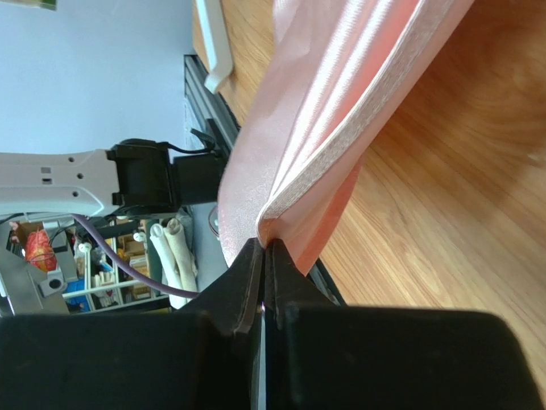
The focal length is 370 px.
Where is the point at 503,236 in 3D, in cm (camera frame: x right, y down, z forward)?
(8.2, 1.1, 13.2)

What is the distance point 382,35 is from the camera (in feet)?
0.403

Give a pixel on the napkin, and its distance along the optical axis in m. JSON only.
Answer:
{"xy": [331, 102], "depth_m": 0.131}

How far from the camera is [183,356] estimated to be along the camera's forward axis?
0.105 ft

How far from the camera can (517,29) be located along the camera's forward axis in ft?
0.383

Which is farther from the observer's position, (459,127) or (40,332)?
(459,127)

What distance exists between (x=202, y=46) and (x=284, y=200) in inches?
18.77

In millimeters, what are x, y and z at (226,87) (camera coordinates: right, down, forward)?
(-56, -141, 440)

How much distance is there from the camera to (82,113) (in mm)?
653

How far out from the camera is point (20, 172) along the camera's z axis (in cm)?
31.8

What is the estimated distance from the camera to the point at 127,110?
685 mm

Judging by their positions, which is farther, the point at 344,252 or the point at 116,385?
the point at 344,252

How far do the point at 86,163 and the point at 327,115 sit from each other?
30.8 centimetres

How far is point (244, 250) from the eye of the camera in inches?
5.04

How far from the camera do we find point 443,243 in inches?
6.24

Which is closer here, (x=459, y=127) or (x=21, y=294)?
(x=459, y=127)

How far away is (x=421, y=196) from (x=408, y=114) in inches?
1.49

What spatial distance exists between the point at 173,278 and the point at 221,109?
528 mm
